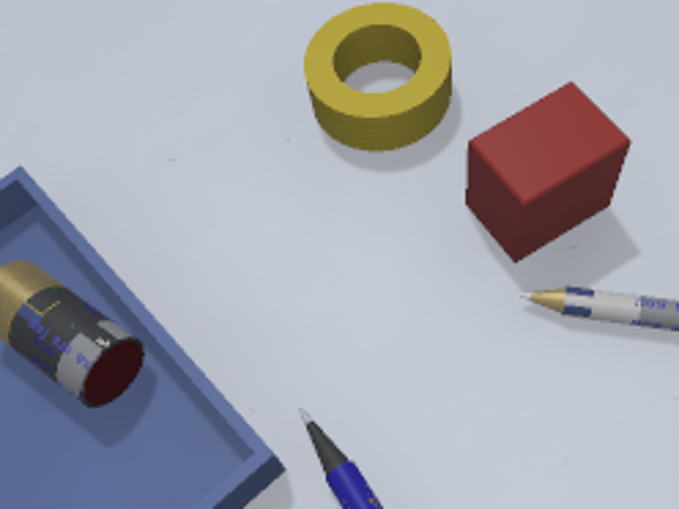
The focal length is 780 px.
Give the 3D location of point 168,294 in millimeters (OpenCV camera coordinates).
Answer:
(-59, 14, 273)

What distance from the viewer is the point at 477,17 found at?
318 millimetres

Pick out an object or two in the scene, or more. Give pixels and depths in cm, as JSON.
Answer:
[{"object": "battery", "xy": [58, 332], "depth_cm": 23.8}, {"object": "tray", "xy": [12, 447], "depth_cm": 24.9}, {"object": "block", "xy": [543, 171], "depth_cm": 23.5}]

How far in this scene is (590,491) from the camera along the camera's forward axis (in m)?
0.221

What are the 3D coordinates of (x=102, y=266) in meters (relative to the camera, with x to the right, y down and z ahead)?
(-0.078, 0.005, 0.260)

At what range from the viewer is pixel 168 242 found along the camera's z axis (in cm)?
28.4

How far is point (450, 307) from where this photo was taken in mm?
257

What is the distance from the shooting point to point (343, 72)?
1.007 feet

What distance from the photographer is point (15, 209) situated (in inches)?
11.44

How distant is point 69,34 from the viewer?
34.2cm

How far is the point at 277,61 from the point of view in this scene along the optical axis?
320mm
